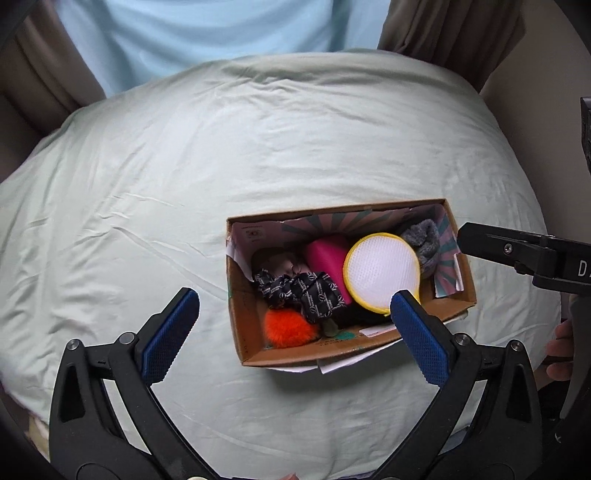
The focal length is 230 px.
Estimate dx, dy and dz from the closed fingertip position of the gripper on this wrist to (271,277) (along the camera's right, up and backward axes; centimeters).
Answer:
(-3.2, -2.8, -16.7)

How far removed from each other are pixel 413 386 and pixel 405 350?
66 mm

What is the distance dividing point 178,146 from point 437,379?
1.712ft

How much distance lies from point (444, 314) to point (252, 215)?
0.915ft

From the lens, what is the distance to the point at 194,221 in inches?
13.63

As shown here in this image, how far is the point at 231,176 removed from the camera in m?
0.38

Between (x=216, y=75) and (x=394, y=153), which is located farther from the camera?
(x=216, y=75)

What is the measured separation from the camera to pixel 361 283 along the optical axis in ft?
0.86

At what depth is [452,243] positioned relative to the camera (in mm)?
278

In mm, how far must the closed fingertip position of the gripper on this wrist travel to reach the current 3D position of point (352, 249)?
180

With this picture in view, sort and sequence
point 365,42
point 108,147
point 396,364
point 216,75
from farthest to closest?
point 365,42
point 216,75
point 108,147
point 396,364

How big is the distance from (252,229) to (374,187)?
0.23 m

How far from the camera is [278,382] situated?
0.887 feet

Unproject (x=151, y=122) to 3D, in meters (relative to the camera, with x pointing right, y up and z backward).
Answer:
(-0.371, 0.275, -0.449)

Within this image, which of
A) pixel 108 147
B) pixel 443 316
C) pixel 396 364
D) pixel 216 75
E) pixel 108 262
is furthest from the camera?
pixel 216 75

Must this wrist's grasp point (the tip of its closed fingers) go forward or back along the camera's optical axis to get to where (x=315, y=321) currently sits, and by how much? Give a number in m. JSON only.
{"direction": "forward", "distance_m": 0.125}

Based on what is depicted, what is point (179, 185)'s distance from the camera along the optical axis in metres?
0.37

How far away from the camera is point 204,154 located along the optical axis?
40.3 cm

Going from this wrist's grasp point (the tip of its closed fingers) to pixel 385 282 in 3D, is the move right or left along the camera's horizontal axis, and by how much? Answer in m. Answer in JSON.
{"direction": "right", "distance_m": 0.110}

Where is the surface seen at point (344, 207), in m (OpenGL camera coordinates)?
(0.061, 0.028, -0.278)

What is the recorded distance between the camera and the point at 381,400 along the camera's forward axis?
245mm

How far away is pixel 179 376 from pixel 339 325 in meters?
0.26

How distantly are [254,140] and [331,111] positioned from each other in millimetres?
191

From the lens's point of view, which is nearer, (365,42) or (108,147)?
(108,147)

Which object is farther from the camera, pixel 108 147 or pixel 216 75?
pixel 216 75

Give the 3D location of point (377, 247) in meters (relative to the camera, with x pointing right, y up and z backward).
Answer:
(0.107, -0.024, -0.284)

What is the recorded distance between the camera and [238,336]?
21.6 centimetres
